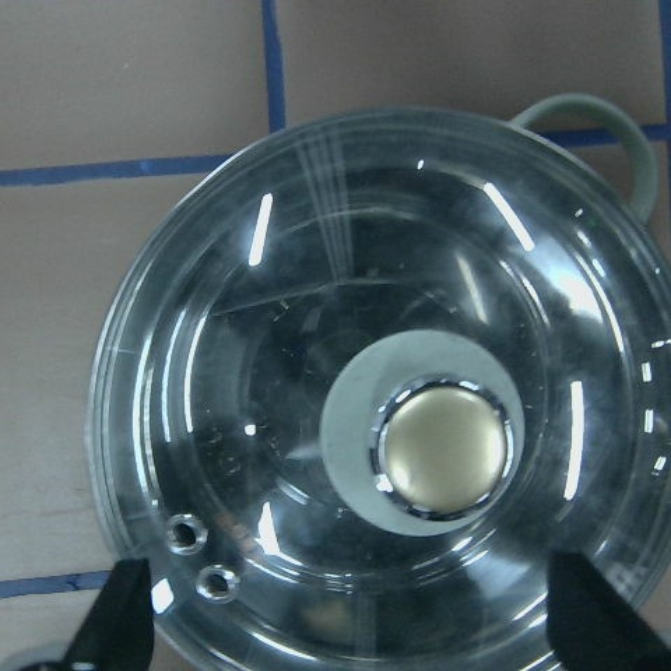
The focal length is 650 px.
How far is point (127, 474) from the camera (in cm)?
26.3
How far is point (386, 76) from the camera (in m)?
0.376
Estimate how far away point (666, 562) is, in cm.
26.3
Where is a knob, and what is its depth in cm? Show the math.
Pixel: (445, 449)
Endpoints: (403, 496), (488, 402)
Apparent size = √((488 - 403)² + (496 - 402)²) = 127 px
Actual size ≈ 3.8 cm
Distance = focal length × actual size / apparent size = 650 × 3.8 / 127 = 19.4 cm
